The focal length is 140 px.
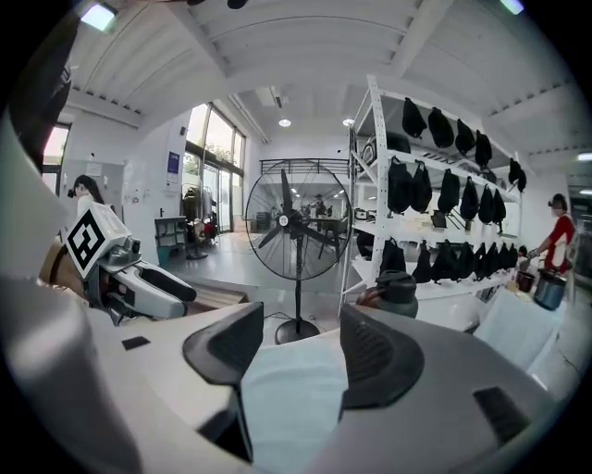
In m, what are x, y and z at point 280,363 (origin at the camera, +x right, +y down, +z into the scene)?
(-0.046, 0.323, 0.276)

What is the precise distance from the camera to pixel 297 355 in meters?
0.30

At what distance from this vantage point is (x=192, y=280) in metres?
1.61

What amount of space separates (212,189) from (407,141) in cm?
490.8

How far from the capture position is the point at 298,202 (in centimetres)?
88.6

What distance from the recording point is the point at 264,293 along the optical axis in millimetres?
1538

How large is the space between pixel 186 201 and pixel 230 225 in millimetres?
2610

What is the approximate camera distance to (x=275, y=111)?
4087 millimetres

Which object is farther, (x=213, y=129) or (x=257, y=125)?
(x=257, y=125)

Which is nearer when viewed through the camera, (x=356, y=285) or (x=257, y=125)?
(x=356, y=285)

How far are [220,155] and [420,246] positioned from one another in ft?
18.68

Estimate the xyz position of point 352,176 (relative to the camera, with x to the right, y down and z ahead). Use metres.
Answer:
(0.496, -0.538, 1.182)

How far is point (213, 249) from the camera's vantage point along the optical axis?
2933 mm

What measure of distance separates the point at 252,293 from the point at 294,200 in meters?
1.26

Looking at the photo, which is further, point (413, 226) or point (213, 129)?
point (213, 129)

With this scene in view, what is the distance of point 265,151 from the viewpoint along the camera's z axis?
19.212 ft

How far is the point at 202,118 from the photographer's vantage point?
9.739ft

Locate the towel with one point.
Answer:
[290, 392]
